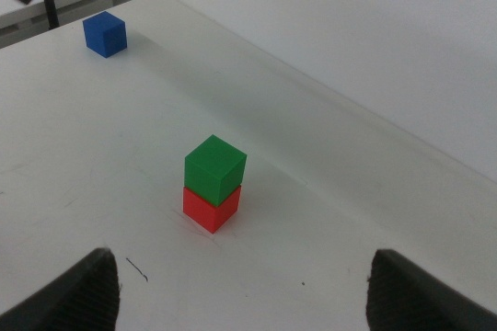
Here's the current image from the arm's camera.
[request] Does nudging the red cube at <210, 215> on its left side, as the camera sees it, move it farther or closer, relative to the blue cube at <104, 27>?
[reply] Farther
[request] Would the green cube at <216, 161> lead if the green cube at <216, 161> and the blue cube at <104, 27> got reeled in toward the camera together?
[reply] Yes
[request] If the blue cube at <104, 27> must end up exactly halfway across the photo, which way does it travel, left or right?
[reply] Right
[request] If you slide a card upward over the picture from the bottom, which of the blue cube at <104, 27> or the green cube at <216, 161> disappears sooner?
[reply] The green cube
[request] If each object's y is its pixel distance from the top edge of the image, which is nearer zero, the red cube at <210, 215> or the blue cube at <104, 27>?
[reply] The blue cube
